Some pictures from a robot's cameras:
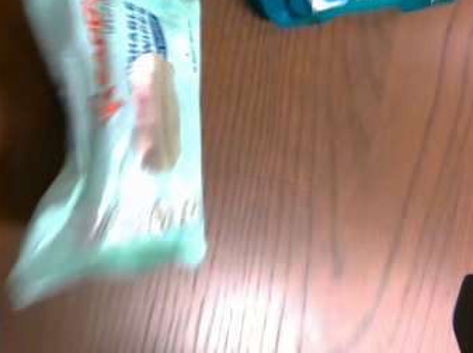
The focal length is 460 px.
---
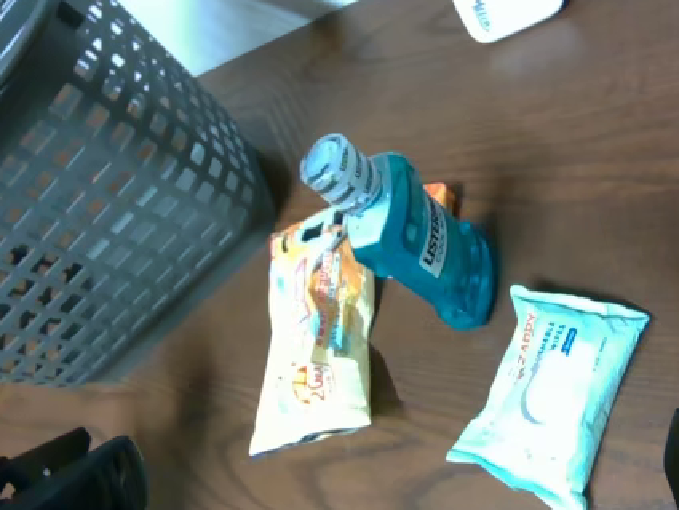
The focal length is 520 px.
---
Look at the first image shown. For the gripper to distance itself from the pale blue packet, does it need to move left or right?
Right.
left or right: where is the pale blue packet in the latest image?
Right.
